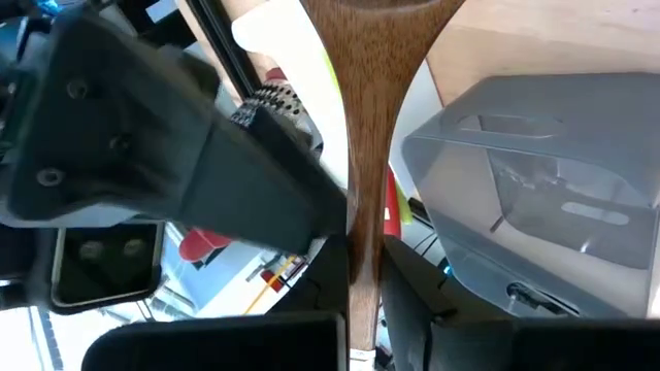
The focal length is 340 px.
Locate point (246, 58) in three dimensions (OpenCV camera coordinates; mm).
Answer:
(-134, -203, 518)

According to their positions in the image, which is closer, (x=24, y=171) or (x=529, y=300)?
(x=24, y=171)

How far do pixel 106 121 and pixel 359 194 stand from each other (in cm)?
7.3

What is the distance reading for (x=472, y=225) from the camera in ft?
1.018

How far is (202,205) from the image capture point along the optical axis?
3.60 inches

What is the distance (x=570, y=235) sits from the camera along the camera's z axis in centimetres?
28.8

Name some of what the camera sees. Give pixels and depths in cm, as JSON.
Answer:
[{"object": "wooden spoon", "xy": [363, 155], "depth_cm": 8.2}]

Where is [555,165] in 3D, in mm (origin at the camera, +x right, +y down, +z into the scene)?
(168, -18, 250)

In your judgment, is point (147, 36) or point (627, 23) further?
point (147, 36)

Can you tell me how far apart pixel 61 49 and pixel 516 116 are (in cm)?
20.0

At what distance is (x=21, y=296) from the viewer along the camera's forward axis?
0.405 feet

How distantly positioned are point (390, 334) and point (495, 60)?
211mm

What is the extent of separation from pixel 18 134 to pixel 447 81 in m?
0.265

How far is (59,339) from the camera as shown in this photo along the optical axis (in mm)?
2765

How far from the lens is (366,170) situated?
3.27 inches

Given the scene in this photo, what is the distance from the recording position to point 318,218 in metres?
0.114

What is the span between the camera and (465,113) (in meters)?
0.211

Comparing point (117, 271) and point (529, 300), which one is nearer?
point (117, 271)
